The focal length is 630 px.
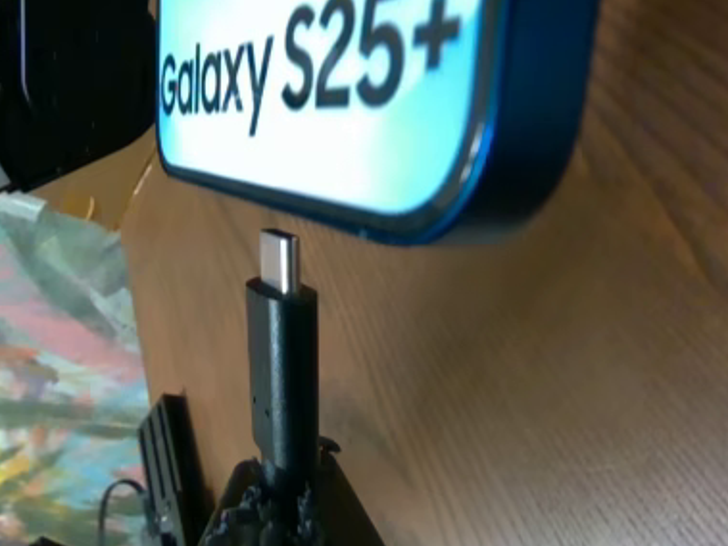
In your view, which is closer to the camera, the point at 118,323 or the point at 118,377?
the point at 118,323

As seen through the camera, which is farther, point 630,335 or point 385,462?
point 385,462

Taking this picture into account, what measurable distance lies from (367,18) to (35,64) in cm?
15.7

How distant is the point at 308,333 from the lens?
3.24 inches

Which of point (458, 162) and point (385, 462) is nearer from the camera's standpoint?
point (458, 162)

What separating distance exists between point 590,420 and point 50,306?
33.19 inches

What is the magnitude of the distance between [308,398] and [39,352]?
1024 mm

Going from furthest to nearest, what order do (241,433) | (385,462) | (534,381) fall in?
1. (241,433)
2. (385,462)
3. (534,381)

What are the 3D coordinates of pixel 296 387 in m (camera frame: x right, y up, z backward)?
(-0.009, -0.015, -0.082)

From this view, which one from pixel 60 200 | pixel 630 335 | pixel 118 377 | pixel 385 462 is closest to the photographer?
pixel 630 335

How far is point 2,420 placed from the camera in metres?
1.027

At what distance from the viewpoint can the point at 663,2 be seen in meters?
0.325

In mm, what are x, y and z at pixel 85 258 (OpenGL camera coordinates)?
(-411, 22, -871)

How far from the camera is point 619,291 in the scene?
30.3 centimetres

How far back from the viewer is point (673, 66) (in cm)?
31.2

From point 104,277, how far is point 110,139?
0.788m

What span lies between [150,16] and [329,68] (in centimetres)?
15.2

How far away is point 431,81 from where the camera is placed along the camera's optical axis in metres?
0.041

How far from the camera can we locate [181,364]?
59.9cm

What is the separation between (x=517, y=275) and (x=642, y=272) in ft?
0.207

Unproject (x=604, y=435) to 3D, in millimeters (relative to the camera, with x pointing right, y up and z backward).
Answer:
(104, -72, -292)

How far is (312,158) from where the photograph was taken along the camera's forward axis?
5.3cm

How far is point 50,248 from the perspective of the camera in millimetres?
840
